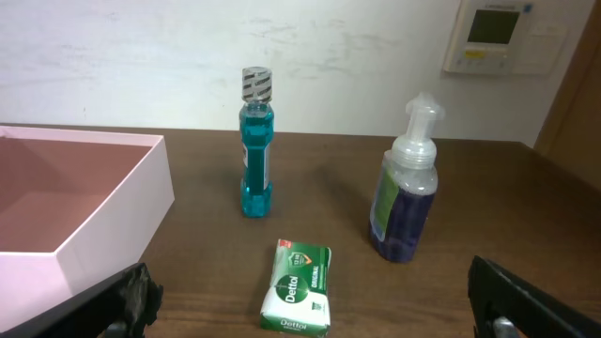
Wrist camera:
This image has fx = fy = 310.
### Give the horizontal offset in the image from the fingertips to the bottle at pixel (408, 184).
10.5 cm to the right, approximately.

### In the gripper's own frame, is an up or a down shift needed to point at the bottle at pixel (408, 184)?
In the gripper's own frame, the vertical direction toward the bottle at pixel (408, 184) is down.

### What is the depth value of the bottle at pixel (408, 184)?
Depth: 29.4 cm.

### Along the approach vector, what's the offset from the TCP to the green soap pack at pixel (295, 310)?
10.1 cm along the approach axis.

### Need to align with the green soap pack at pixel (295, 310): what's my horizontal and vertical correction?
About 0.3 cm to the left and 13.3 cm down.

